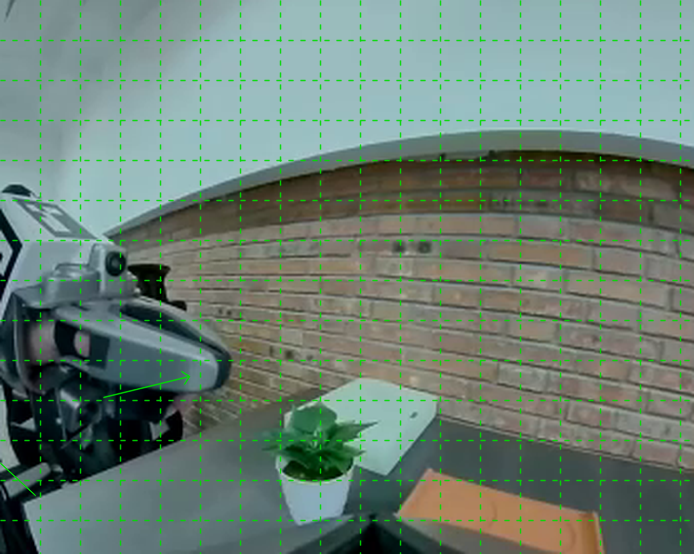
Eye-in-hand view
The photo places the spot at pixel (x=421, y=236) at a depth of 82.2 cm.
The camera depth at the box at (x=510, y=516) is 27.6 cm.
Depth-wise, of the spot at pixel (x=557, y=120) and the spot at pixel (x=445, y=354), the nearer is the spot at pixel (x=557, y=120).
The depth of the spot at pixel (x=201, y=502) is 38.5 cm.
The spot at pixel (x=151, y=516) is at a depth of 33.5 cm.
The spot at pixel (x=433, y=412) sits 73.0 cm from the camera.
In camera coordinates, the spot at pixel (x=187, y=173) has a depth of 122.7 cm.
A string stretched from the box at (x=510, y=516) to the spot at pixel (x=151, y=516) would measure 53.0 cm.
